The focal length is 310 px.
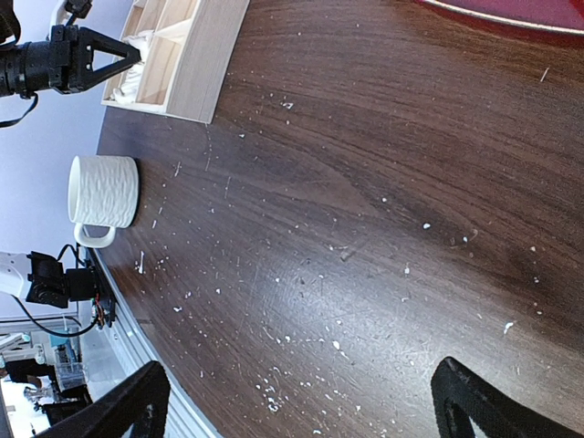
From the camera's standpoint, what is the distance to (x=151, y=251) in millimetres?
347

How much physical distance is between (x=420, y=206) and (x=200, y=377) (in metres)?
0.27

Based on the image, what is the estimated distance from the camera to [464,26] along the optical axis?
131 mm

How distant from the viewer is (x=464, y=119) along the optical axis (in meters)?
0.14

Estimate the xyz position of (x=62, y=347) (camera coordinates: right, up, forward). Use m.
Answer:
(-0.984, -0.547, 0.968)

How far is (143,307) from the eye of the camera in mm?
366

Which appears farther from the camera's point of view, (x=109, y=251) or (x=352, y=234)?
(x=109, y=251)

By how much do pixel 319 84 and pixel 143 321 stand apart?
0.36m

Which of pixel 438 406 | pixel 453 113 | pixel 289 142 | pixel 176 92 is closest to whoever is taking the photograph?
pixel 438 406

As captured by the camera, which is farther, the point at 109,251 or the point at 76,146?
the point at 76,146

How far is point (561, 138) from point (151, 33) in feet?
1.29

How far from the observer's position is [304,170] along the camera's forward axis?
0.659 feet

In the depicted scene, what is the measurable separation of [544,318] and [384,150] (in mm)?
122

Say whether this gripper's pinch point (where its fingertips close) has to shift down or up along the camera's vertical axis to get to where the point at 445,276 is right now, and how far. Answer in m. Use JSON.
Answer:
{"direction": "up", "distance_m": 0.025}

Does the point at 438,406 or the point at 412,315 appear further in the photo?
the point at 412,315

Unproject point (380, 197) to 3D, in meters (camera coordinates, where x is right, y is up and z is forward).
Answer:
(0.047, 0.011, 0.166)

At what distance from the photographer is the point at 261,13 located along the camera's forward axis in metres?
0.24

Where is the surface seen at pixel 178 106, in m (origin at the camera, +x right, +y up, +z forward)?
(-0.101, 0.095, 0.242)

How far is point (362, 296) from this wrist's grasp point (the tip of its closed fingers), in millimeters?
88

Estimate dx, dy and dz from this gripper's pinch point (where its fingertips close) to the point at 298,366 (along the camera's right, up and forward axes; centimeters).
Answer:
(0.0, -4.9, 10.7)

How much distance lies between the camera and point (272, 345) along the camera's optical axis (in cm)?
21.6

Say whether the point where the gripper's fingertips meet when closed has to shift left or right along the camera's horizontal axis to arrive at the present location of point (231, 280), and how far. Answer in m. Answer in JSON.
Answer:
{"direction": "left", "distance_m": 0.054}

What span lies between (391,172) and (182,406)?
0.34 meters

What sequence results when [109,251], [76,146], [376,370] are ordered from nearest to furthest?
[376,370], [109,251], [76,146]

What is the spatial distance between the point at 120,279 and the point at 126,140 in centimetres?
21.8

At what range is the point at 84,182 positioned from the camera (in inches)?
12.49

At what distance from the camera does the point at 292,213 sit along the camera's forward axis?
206 millimetres
